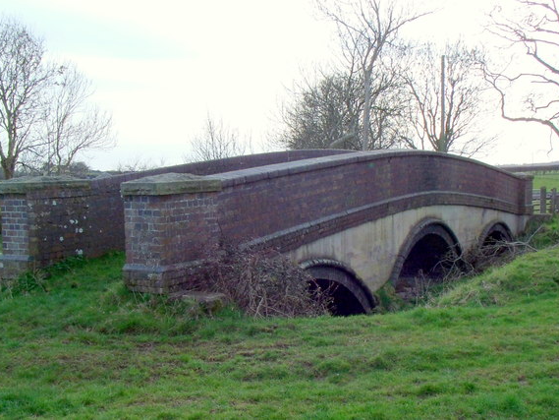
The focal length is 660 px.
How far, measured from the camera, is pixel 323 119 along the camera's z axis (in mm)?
29500

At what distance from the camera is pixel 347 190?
1101 centimetres

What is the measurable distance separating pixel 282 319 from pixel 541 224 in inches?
631

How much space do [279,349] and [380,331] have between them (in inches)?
46.0

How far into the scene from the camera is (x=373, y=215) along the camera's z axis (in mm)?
11948

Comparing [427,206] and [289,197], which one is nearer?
[289,197]

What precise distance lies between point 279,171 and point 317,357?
3.96 meters

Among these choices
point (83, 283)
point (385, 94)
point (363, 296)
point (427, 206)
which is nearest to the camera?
point (83, 283)

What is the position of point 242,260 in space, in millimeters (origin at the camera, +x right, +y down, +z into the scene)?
(-424, 569, 7440)

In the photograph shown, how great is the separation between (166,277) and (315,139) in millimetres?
23352

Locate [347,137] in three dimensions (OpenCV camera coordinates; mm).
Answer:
(2684, -2880, 25994)

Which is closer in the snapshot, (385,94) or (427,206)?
(427,206)

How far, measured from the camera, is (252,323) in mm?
6497

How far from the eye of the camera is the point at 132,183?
6.95m

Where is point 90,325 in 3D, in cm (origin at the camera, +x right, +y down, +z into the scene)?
(-188, 115, 652)

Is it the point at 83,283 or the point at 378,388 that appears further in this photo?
the point at 83,283

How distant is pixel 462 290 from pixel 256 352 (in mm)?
4217

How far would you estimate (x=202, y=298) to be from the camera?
6665 millimetres

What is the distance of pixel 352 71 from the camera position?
28.0 m

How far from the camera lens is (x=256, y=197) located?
865 centimetres

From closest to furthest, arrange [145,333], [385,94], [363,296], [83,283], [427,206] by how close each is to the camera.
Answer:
[145,333], [83,283], [363,296], [427,206], [385,94]

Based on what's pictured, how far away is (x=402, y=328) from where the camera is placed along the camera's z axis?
657 cm

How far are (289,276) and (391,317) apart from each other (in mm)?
1248
